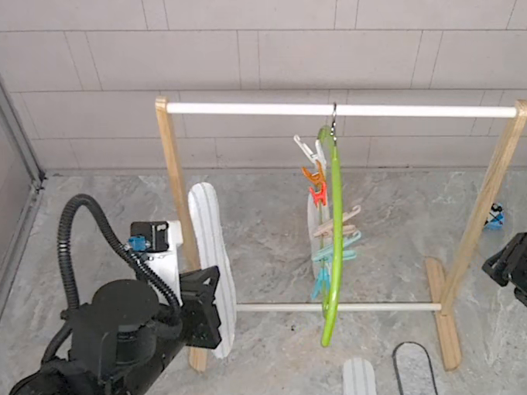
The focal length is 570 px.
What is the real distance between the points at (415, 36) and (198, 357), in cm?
68.1
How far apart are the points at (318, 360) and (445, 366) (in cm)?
20.9
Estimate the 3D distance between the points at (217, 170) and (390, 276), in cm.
45.0
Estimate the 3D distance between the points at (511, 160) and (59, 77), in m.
0.82
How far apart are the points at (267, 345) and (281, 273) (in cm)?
15.0
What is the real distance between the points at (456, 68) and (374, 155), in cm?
25.5
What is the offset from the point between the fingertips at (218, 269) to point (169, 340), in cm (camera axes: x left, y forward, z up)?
3.4, -12.0, -5.8
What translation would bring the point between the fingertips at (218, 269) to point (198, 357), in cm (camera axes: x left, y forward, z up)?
6.3, 25.8, -16.8
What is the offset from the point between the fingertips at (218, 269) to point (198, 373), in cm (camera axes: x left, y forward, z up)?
6.1, 24.3, -19.1
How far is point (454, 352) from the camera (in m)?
0.95
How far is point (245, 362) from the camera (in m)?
0.94
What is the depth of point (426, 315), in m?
1.00
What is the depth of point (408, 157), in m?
1.25
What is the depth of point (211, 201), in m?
0.66
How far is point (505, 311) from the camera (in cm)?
101.1
